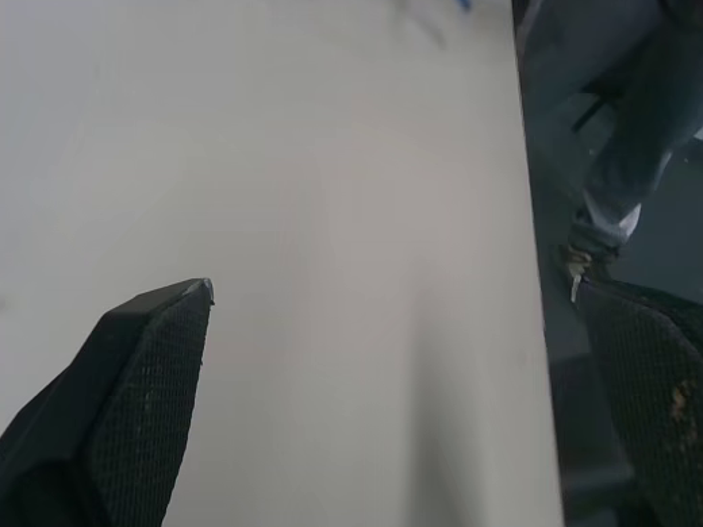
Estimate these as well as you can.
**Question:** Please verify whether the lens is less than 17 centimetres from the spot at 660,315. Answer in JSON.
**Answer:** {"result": true}

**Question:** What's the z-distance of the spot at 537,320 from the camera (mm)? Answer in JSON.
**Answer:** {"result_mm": 197}

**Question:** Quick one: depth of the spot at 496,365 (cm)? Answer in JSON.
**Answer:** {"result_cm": 17.8}

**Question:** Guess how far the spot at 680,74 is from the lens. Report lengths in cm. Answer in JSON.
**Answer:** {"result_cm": 84.3}

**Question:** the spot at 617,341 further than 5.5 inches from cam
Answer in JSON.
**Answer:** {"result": false}

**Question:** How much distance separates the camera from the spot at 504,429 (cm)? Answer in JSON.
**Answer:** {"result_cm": 16.3}

